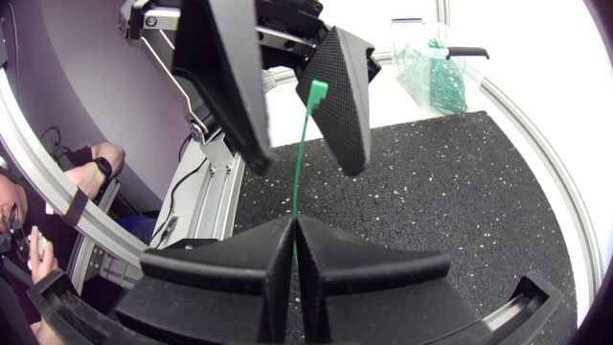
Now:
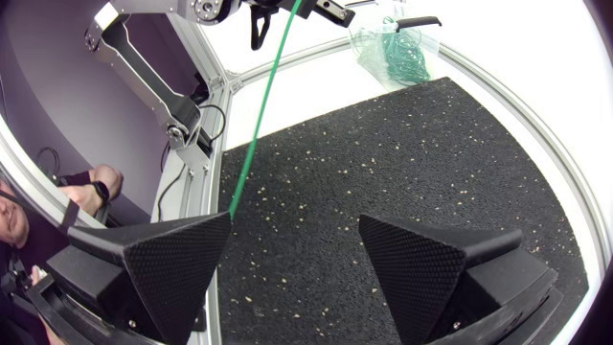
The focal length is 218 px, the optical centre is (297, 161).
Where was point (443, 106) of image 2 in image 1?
[478, 142]
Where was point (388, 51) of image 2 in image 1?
[432, 75]
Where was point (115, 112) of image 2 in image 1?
[139, 90]
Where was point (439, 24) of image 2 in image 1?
[486, 57]
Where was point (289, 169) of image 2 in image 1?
[318, 183]
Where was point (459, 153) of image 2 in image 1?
[488, 194]
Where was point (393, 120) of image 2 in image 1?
[429, 149]
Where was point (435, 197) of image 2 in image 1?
[460, 237]
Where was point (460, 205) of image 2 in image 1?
[482, 248]
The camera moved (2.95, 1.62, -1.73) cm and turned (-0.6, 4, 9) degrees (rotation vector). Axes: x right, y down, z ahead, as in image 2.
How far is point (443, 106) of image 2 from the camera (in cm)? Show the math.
Match in image 1: (478, 142)
Lens distortion: too large to triangulate
Depth by eye ≈ 36.8 cm
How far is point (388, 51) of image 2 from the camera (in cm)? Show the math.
Match in image 1: (432, 75)
Lens distortion: too large to triangulate
Depth by eye ≈ 38.0 cm
